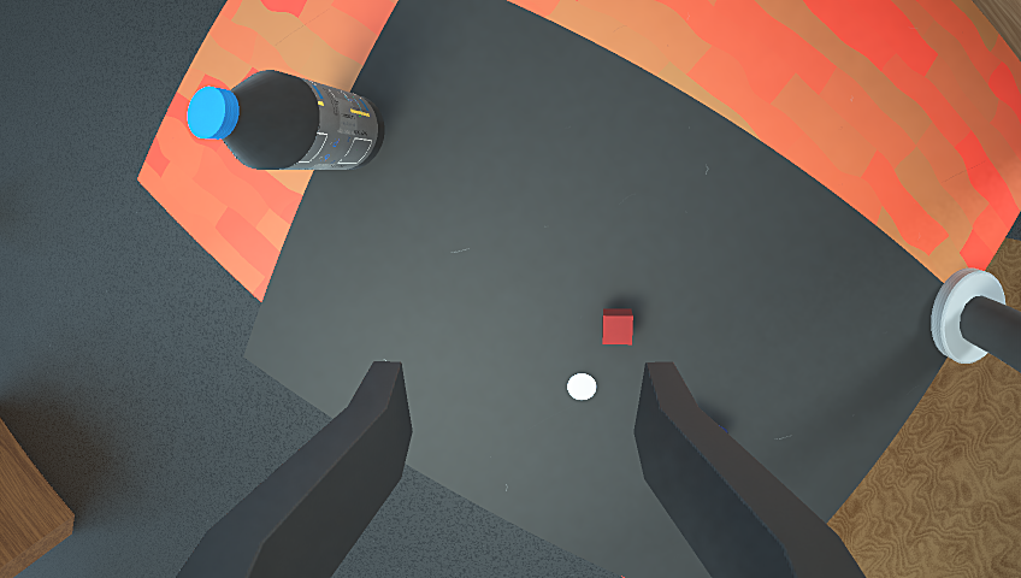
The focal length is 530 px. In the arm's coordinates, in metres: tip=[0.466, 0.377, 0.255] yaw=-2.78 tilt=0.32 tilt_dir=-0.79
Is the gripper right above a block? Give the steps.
Block: at (617, 326)
Going straight down, the gripper lands at: (573, 248)
Gap right in the image ≈ 0.037 m
Gap up in the image ≈ -0.059 m
Image right, in the arm's axes = (cos(yaw), sin(yaw)) = (cos(-2.78), sin(-2.78)) = (-0.935, -0.354)
Image up, in the arm's axes = (-sin(yaw), cos(yaw)) = (0.354, -0.935)
Move = gap right × image right + gap up × image up = 0.037 × (-0.935, -0.354) + (-0.059) × (0.354, -0.935) = (-0.055, 0.042) m
Goal = tip + move = (0.466, 0.377) + (-0.055, 0.042) = (0.411, 0.419) m
Distance to move = √((-0.055)² + 0.042²) = 0.069 m
Lined up (within 0.02 m)? 0.069 ≥ 0.02, so no
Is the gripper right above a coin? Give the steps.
Coin: at (582, 385)
Going straight down, the gripper lands at: (573, 248)
Gap right in the image ≈ 0.010 m
Gap up in the image ≈ -0.118 m
Image right, in the arm's axes = (cos(yaw), sin(yaw)) = (cos(-2.78), sin(-2.78)) = (-0.935, -0.354)
Image up, in the arm's axes = (-sin(yaw), cos(yaw)) = (0.354, -0.935)
Move = gap right × image right + gap up × image up = 0.010 × (-0.935, -0.354) + (-0.118) × (0.354, -0.935) = (-0.051, 0.107) m
Goal = tip + move = (0.466, 0.377) + (-0.051, 0.107) = (0.415, 0.484) m
Distance to move = √((-0.051)² + 0.107²) = 0.119 m
Lined up (within 0.02 m)? 0.119 ≥ 0.02, so no
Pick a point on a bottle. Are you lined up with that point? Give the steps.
Bottle: at (289, 123)
Going straight down, the gripper lands at: (573, 248)
Gap right in the image ≈ -0.166 m
Gap up in the image ≈ 0.095 m
Image right, in the arm's axes = (cos(yaw), sin(yaw)) = (cos(-2.78), sin(-2.78)) = (-0.935, -0.354)
Image up, in the arm's axes = (-sin(yaw), cos(yaw)) = (0.354, -0.935)
Move = gap right × image right + gap up × image up = -0.166 × (-0.935, -0.354) + 0.095 × (0.354, -0.935) = (0.189, -0.030) m
Goal = tip + move = (0.466, 0.377) + (0.189, -0.030) = (0.655, 0.347) m
Distance to move = √(0.189² + (-0.030)²) = 0.191 m
Lined up (within 0.02 m)? 0.191 ≥ 0.02, so no
